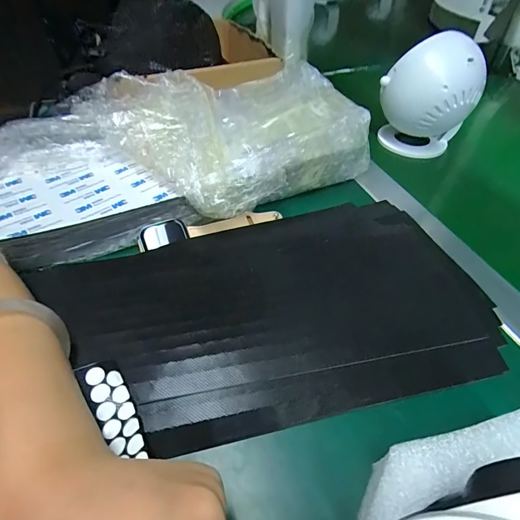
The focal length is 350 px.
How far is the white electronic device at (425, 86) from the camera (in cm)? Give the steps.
Endpoints: (432, 35), (432, 158)
True size: about 14.3 cm
Size in pixels = 158 - 35 = 123 px
Depth = focal length * true size / size in pixels = 350 * 14.3 / 123 = 40.7 cm
